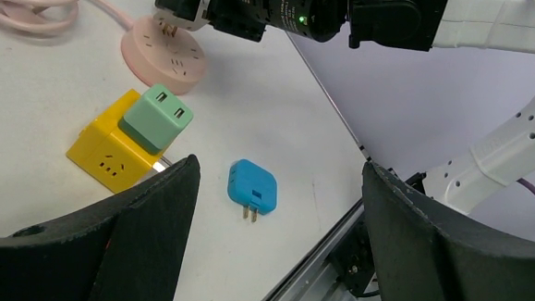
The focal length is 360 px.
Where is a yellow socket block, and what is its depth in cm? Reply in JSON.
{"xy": [103, 150], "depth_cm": 29.2}
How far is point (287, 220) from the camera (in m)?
0.475
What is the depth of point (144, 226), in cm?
9.7
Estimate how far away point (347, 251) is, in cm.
51.2
